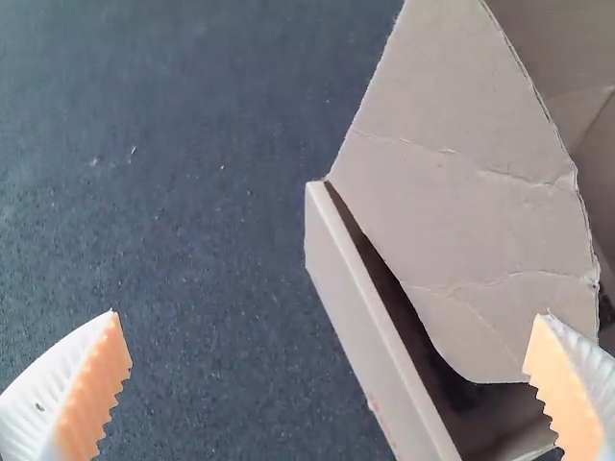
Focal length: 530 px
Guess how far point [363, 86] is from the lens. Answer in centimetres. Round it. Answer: 32 centimetres.
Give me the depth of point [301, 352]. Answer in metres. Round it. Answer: 0.26 metres.
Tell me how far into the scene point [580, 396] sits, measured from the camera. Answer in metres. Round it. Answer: 0.09 metres.
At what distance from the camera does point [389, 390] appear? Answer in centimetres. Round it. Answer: 20 centimetres.
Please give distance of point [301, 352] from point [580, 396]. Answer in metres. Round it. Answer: 0.18 metres.
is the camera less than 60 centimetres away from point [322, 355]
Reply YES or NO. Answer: YES.
